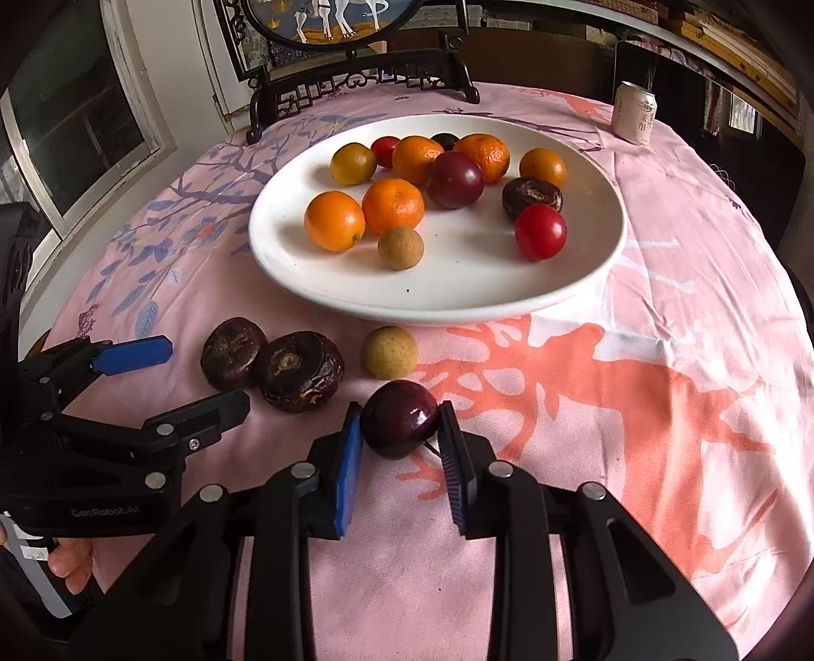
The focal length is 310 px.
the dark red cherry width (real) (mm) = 30
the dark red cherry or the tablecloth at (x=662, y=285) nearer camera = dark red cherry
